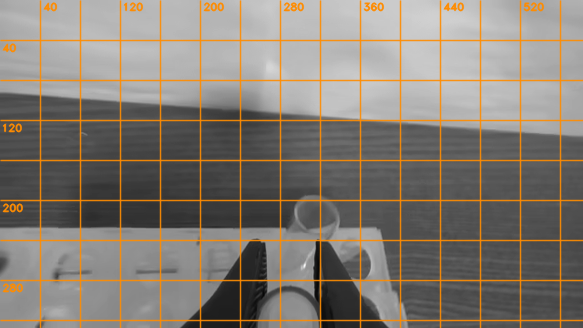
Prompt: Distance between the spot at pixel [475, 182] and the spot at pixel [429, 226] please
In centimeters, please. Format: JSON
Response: {"value_cm": 7.7}

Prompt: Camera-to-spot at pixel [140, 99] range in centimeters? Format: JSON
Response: {"value_cm": 26.3}

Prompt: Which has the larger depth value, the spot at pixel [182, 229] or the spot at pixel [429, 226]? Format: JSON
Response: {"value": "spot at pixel [429, 226]"}

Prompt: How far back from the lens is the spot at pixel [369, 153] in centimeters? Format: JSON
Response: {"value_cm": 28.3}

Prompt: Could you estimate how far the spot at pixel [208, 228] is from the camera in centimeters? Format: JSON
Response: {"value_cm": 22.3}

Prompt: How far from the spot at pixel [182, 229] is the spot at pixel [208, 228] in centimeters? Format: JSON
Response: {"value_cm": 2.8}

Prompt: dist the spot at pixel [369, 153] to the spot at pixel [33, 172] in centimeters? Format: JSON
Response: {"value_cm": 27.5}

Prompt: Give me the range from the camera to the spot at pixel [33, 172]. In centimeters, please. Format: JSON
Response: {"value_cm": 22.1}

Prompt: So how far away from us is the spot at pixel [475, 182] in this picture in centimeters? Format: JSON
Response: {"value_cm": 28.8}

